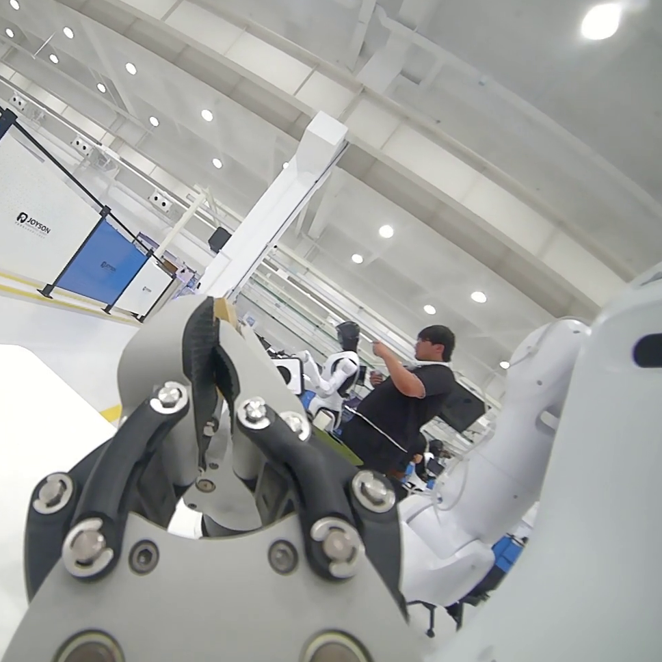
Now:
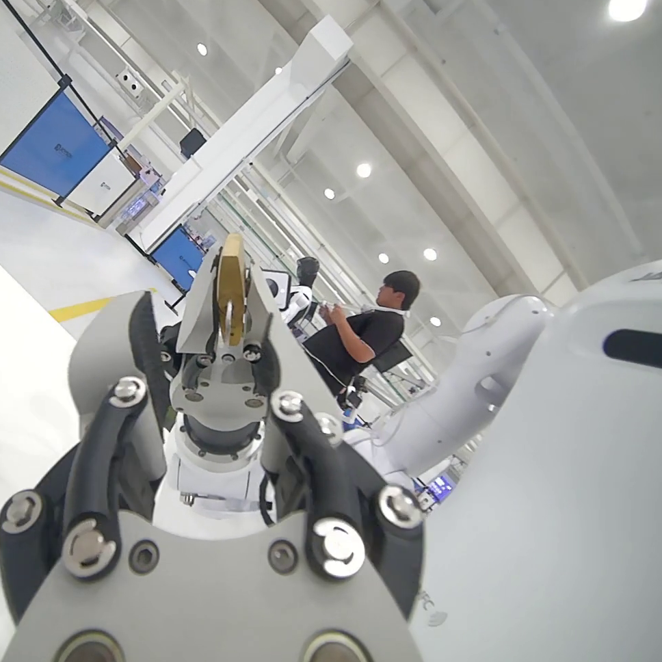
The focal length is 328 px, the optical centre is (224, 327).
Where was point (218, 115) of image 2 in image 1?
[239, 212]
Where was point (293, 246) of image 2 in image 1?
[332, 314]
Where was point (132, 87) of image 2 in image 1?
[162, 204]
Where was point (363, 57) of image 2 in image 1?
[360, 136]
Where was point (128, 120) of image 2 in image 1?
[161, 231]
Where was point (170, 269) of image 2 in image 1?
hidden
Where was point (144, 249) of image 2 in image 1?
hidden
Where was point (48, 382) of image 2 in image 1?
hidden
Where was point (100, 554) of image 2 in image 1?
on the gripper
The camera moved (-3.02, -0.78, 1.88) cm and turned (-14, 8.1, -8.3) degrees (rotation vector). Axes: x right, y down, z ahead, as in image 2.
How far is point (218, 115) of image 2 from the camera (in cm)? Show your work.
Same point in image 1: (239, 212)
Lens distortion: small
Without the rotation = (239, 212) rotated by (14, -8.1, 8.3) degrees = (216, 112)
Shift in y = 112 - 115 = -3 px, too small to triangulate
Depth by eye ≈ 714.2 cm
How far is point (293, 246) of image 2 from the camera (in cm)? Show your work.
Same point in image 1: (332, 314)
Lens distortion: small
Without the rotation = (332, 314) rotated by (14, -8.1, 8.3) degrees = (292, 246)
Shift in x = 292 - 293 = -1 px, too small to triangulate
Depth by eye ≈ 744.2 cm
